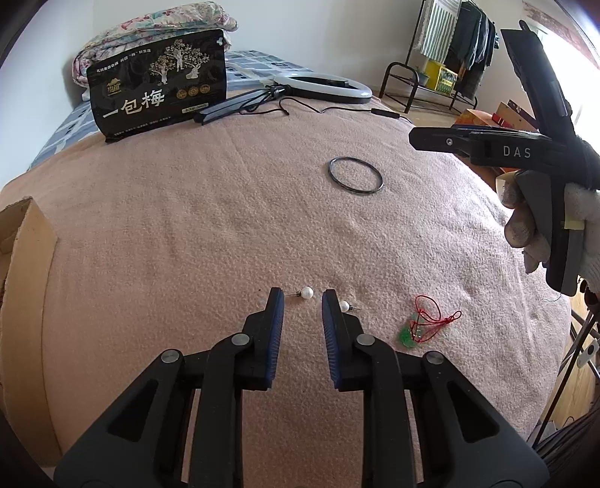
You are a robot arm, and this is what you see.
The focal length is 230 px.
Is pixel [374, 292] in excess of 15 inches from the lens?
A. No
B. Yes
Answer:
A
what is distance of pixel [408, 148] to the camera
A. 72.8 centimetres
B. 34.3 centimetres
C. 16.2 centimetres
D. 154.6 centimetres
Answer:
B
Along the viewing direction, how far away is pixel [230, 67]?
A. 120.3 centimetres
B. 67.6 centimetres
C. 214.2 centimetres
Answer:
B
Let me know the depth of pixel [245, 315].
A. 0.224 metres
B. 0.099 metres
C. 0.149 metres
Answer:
C
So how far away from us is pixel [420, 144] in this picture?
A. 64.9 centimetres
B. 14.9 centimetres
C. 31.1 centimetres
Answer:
B
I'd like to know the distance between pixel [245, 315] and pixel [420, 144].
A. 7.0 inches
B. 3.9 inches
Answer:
A
